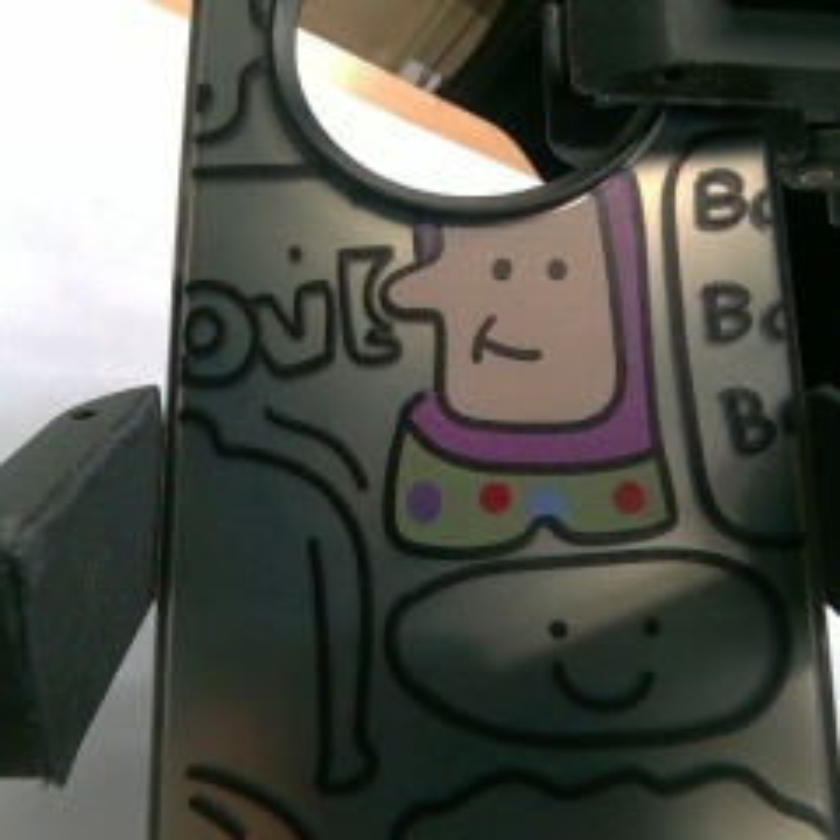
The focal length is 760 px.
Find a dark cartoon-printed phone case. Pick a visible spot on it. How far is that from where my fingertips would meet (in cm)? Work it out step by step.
Where the fingertips would meet: pixel (467, 463), depth ≈ 11.2 cm
Dark cartoon-printed phone case: pixel (488, 638), depth ≈ 8.3 cm
Forward = object depth − fingertip depth = 8.3 − 11.2 = -2.9 cm
Right of the fingertips ≈ -0.1 cm
Down from the fingertips ≈ 1.7 cm
Straight-line distance = √(forward² + right² + down²) = √((-2.9)² + (-0.1)² + 1.7²) = 3.4 cm
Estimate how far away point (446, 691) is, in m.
0.08
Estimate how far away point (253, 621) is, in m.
0.08
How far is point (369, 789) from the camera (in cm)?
8.1
